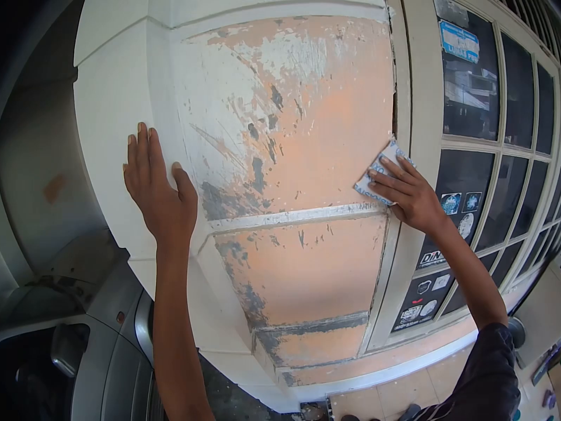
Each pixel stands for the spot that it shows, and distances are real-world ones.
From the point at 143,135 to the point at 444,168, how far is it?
8.978 feet

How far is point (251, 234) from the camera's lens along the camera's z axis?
367 mm

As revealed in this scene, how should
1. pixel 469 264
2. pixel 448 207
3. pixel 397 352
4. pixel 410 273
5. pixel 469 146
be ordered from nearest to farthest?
pixel 469 264, pixel 469 146, pixel 448 207, pixel 410 273, pixel 397 352

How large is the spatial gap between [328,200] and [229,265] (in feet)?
0.727

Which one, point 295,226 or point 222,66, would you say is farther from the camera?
point 295,226

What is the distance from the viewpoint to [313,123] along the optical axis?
0.282 metres

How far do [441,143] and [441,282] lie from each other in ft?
1.495

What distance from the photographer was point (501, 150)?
28.8cm

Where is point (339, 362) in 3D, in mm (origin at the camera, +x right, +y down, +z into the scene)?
(218, 598, 673)

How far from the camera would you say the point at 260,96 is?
26.3 centimetres

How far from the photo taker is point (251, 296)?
445 millimetres

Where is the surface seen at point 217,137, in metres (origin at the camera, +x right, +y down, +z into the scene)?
(-0.092, -0.105, 0.289)

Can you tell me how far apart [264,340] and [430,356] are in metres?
1.122

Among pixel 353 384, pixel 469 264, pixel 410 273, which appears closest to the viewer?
pixel 469 264

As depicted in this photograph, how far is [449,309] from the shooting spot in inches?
22.96

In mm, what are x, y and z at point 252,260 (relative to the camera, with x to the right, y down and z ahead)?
(-53, 93, 395)

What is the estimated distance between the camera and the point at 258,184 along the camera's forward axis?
325mm

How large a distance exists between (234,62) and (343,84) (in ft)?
0.501

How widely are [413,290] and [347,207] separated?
38.6 cm

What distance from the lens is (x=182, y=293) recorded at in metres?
0.241

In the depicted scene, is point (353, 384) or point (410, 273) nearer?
point (410, 273)

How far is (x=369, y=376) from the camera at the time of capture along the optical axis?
0.850 m

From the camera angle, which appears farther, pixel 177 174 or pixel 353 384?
pixel 353 384
